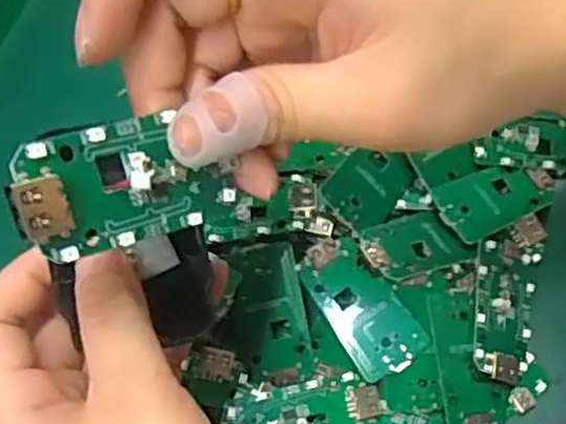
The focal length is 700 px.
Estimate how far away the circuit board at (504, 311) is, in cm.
31.0
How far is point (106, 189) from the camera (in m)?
0.176
